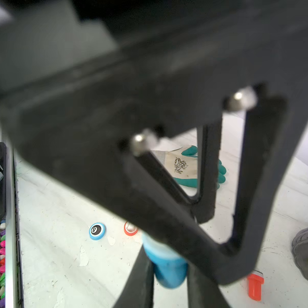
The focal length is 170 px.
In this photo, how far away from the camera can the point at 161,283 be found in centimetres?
8.1

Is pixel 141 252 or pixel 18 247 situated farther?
pixel 18 247

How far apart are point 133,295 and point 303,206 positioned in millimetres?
501

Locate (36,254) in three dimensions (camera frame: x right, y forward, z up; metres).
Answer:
(-0.183, 0.293, -0.148)

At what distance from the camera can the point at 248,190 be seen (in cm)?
4.9

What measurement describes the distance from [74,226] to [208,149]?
1.044ft

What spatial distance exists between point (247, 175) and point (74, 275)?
0.318m

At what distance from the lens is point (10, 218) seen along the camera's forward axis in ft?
1.089

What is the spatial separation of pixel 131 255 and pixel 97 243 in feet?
0.208

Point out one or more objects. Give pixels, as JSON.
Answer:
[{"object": "blue stamp", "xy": [166, 263]}]

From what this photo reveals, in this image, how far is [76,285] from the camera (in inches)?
10.56

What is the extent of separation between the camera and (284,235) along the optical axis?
340 mm

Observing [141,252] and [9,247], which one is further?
[9,247]

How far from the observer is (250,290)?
0.264 m

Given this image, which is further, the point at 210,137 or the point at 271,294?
the point at 271,294

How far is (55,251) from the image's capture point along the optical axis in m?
0.298

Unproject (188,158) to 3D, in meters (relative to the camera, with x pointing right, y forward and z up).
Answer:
(0.091, 0.447, -0.011)

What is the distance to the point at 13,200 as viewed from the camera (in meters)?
0.356
